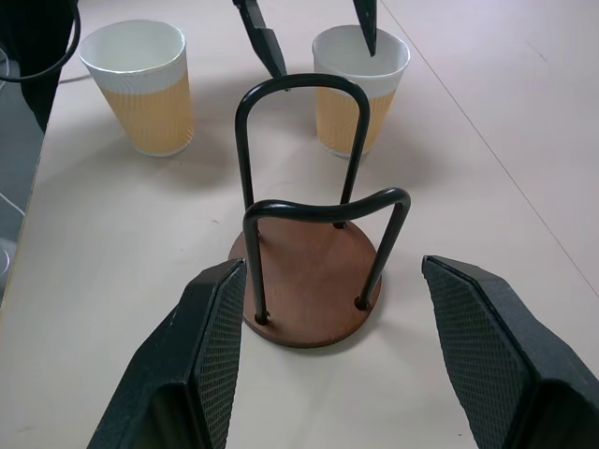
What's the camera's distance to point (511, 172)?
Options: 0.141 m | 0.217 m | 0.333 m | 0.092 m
0.333 m
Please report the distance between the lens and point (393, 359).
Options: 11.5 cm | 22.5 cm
22.5 cm
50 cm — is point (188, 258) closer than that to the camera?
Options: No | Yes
Yes
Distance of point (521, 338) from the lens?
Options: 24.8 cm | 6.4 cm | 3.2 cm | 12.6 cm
6.4 cm
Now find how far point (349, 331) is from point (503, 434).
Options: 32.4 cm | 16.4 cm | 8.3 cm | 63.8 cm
16.4 cm
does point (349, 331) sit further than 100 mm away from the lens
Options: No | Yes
Yes
